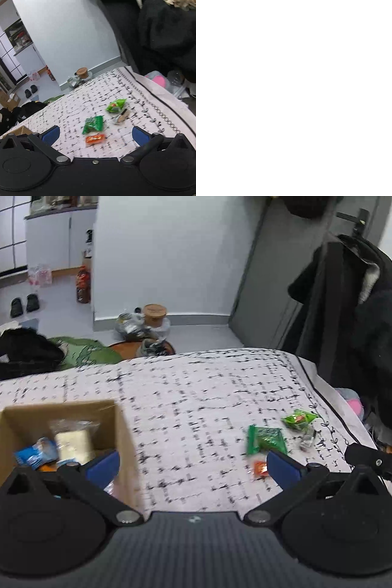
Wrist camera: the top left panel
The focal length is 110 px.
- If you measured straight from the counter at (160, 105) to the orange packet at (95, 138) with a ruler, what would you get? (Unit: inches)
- Best guess: 7.6 inches.
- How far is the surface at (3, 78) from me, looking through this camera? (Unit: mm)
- 2268 millimetres or so.
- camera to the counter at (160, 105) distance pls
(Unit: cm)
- It's about 26.9 centimetres away.
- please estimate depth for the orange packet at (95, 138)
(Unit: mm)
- I'd estimate 268 millimetres.
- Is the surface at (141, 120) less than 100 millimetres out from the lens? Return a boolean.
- False
